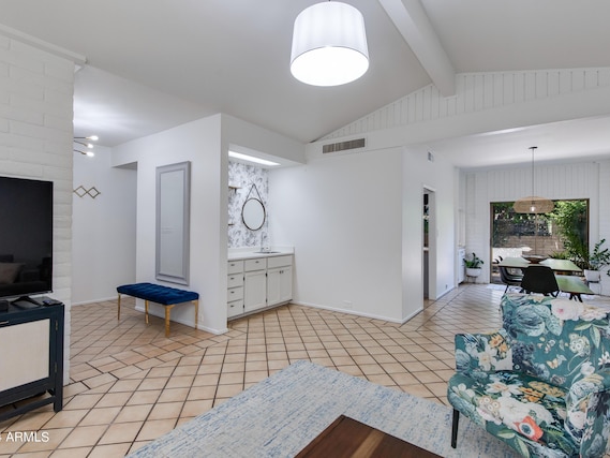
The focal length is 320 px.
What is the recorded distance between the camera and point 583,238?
655 cm

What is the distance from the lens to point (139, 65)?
2.99 m

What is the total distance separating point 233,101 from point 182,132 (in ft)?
3.23

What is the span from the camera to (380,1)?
2.35 m

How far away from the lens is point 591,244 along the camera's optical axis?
6281 mm

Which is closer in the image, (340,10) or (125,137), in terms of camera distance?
(340,10)

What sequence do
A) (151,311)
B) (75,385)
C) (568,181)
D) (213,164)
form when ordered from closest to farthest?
(75,385) → (213,164) → (151,311) → (568,181)

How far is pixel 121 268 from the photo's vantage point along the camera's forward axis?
582 centimetres

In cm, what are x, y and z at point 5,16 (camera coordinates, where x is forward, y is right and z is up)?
(230, -208, 148)

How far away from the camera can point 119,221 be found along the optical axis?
578cm

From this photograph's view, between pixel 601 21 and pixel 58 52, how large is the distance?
4308 millimetres

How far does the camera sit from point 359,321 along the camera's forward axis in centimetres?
442

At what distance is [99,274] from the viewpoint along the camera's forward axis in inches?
218

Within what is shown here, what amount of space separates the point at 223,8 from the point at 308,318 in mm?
3697

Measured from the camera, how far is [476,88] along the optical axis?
370 cm

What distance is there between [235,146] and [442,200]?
401cm

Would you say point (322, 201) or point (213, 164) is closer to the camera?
point (213, 164)

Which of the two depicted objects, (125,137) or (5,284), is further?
(125,137)

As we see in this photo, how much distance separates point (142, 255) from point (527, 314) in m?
4.80

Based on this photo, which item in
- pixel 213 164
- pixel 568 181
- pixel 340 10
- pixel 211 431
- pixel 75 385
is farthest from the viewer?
pixel 568 181

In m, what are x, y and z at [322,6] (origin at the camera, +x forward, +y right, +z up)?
(1.68, 0.09, 1.17)

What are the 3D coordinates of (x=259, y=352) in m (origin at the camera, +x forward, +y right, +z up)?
(3.33, -0.46, -1.27)

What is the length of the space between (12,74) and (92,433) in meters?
2.58
